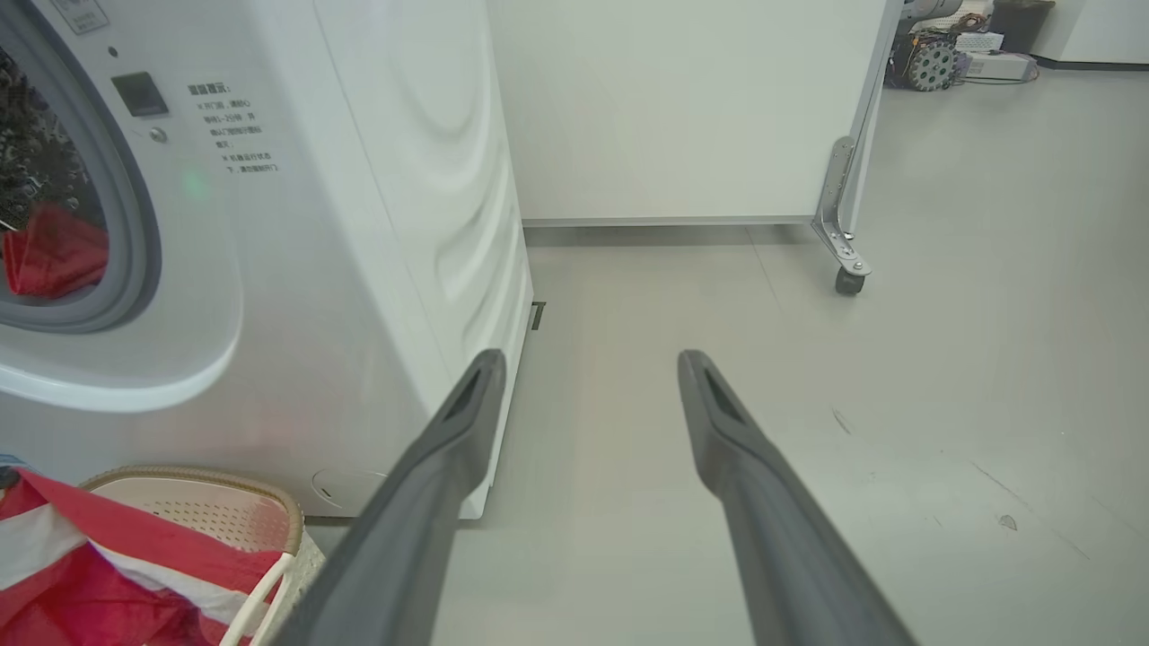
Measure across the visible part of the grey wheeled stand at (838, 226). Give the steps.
Actual span ≈ 26.6 cm
Opposite edges: (830, 159), (847, 294)
Span in the image = √((847 - 830)² + (294 - 159)²) = 136 px
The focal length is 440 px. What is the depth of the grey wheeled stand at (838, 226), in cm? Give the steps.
Distance = focal length × actual span / span in the image = 440 × 26.6 / 136 = 86.1 cm
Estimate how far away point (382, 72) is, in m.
0.31
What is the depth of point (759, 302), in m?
0.84
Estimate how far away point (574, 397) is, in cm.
69.6
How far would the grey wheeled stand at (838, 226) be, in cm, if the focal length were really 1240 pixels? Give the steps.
Distance = focal length × actual span / span in the image = 1240 × 26.6 / 136 = 242.5 cm
